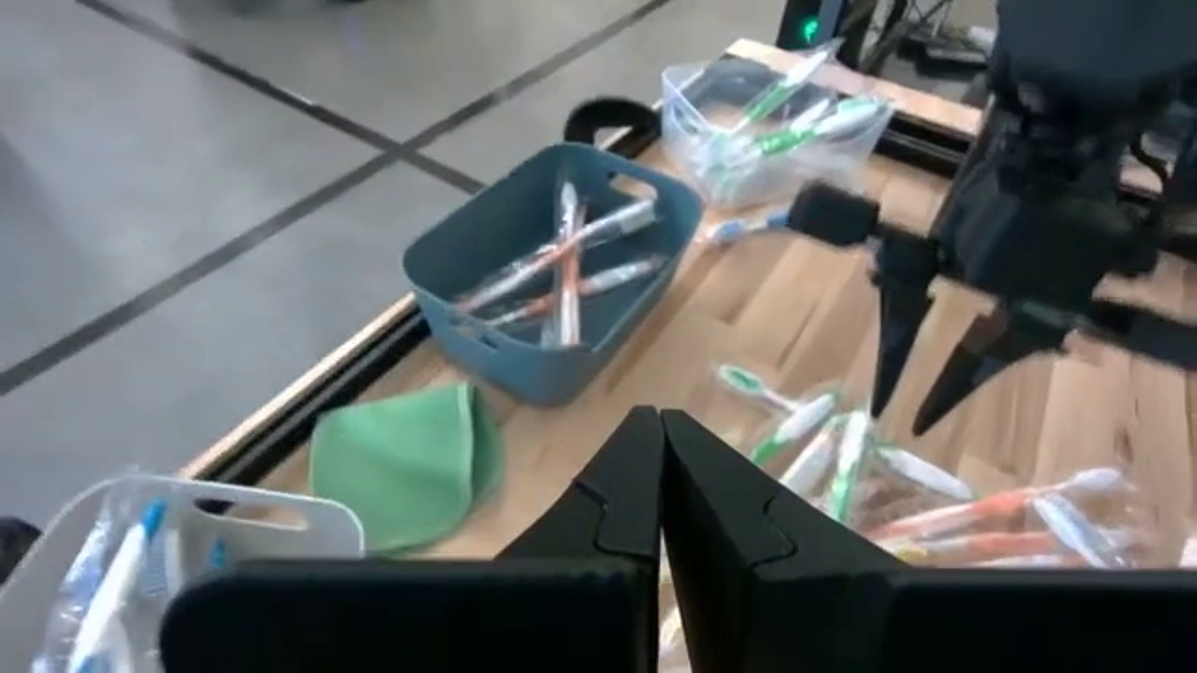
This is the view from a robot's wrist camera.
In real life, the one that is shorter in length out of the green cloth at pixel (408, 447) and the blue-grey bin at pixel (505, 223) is the green cloth.
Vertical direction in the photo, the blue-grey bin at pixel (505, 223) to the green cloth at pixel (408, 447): down.
